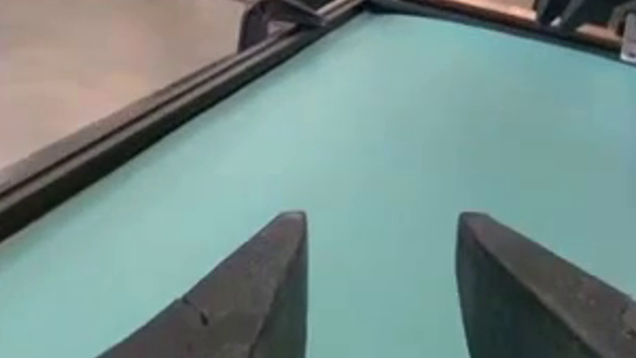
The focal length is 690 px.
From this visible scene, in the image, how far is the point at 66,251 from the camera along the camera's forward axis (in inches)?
14.52

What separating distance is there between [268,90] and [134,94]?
208.0 cm

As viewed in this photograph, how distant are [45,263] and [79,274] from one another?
2.1 cm

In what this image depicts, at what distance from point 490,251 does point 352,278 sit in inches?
11.27

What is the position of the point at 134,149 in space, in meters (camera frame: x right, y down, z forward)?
(-0.121, -0.020, 0.454)

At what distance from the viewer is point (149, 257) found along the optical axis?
14.57 inches

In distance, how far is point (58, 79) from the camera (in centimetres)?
256.1

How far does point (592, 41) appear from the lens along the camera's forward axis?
0.737 m

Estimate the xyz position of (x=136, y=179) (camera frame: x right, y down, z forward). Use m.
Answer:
(-0.113, -0.001, 0.431)

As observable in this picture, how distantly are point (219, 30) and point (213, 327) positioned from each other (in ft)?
10.590

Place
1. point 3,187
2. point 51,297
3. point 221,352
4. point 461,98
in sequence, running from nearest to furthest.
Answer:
point 221,352, point 51,297, point 3,187, point 461,98

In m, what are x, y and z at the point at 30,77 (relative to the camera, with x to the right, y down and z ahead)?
(-1.077, -0.384, 2.552)

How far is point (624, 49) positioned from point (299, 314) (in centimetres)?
71.2

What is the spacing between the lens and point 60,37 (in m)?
2.906

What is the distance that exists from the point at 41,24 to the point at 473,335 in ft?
10.606

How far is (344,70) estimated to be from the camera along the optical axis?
60.9 cm

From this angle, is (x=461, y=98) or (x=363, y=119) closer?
(x=363, y=119)

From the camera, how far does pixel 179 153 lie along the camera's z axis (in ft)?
1.521

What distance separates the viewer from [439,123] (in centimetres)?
54.1

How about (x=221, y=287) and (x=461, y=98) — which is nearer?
(x=221, y=287)

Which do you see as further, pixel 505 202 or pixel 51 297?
pixel 505 202

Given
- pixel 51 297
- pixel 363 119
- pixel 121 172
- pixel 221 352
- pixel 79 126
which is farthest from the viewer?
pixel 79 126

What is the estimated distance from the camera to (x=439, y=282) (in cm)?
37.7
